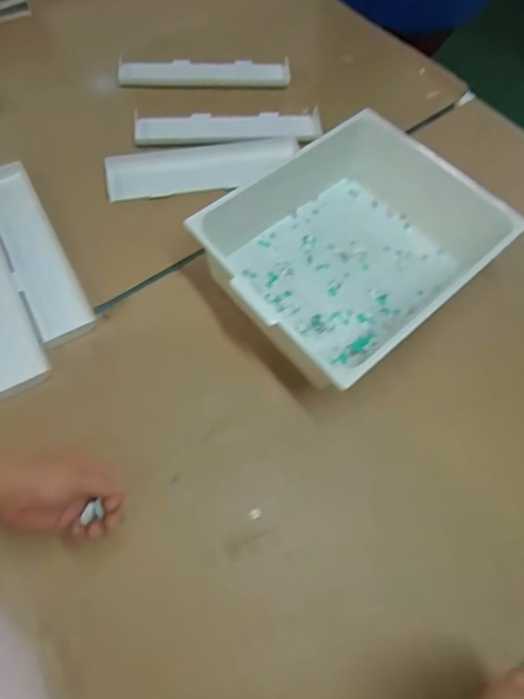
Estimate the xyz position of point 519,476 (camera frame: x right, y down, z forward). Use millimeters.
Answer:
(263, 124, 566)

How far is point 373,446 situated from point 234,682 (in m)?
0.274

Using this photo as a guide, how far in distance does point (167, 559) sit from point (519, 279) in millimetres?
612

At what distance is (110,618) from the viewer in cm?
52.6

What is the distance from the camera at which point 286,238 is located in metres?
0.747

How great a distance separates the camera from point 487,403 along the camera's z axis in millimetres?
583

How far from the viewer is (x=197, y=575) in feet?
1.836

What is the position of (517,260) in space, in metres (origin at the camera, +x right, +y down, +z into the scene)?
(0.376, -0.140, 0.755)

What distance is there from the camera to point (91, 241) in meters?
0.776

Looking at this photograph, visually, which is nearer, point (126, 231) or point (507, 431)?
point (507, 431)

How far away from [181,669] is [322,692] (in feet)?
0.437

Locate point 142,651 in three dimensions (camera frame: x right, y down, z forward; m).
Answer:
(-0.122, 0.292, 0.519)

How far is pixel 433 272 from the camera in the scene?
74.3 centimetres

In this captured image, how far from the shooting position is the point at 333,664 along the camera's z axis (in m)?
0.530

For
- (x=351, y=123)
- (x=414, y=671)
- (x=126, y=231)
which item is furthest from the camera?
(x=126, y=231)

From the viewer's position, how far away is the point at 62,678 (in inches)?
19.61

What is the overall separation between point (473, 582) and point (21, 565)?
0.458 meters

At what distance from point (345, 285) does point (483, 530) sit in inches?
13.26

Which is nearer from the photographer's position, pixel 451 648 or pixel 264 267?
pixel 451 648

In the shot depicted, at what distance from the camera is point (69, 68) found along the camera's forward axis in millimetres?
879

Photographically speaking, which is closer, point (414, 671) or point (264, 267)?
point (414, 671)

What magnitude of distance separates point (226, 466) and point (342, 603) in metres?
0.178

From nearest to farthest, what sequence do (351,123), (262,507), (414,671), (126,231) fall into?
1. (414,671)
2. (262,507)
3. (351,123)
4. (126,231)
